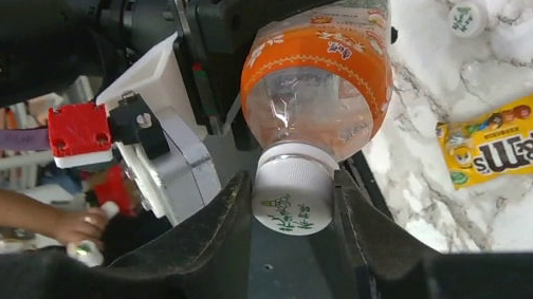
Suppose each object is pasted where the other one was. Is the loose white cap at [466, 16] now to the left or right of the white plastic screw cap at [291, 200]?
left
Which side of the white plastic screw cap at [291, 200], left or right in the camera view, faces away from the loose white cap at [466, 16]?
left
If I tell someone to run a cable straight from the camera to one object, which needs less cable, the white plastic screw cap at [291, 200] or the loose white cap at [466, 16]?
the white plastic screw cap
